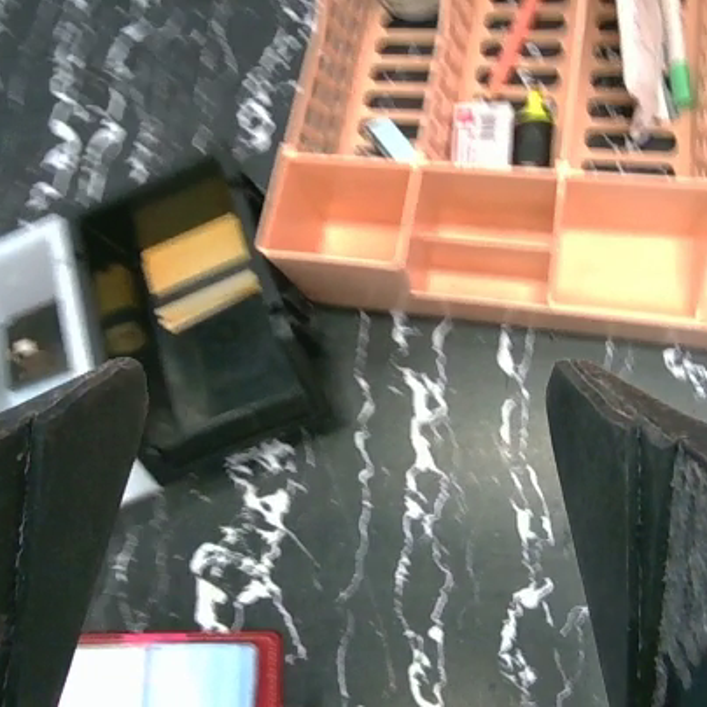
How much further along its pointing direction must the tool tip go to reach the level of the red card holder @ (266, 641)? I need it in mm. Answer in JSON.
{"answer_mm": 17}
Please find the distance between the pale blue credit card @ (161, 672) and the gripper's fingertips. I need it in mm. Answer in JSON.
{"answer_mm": 350}
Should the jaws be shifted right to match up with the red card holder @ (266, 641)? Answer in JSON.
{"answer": false}
